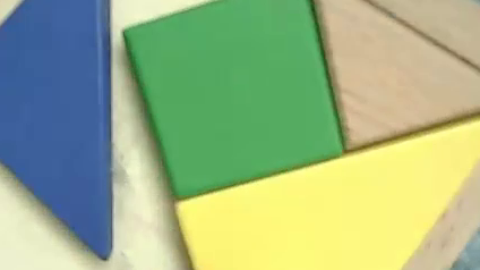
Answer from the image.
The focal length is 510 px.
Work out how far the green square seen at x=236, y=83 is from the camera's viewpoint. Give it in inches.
About 3.9 inches.
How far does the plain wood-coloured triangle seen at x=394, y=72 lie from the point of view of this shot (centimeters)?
The depth is 9.9 centimeters.
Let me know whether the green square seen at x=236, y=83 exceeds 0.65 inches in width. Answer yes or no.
Yes
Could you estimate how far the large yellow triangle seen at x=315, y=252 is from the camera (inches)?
4.2 inches.
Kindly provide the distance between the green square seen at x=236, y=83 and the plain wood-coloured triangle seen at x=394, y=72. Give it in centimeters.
Close to 3.1 centimeters.
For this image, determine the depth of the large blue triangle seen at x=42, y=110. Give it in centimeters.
10.3 centimeters from the camera.
